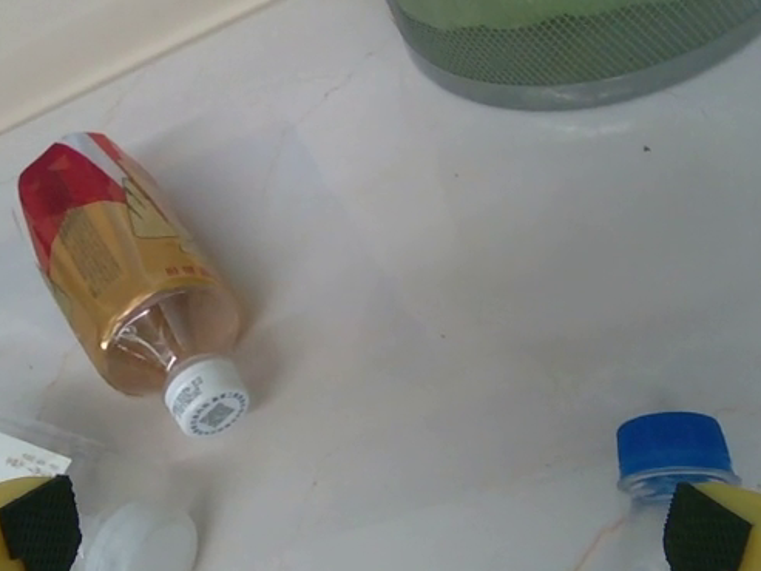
What is the separation between the fingertips and the blue-cap bottle at (672, 456) in m? Answer in JSON. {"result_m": 0.114}
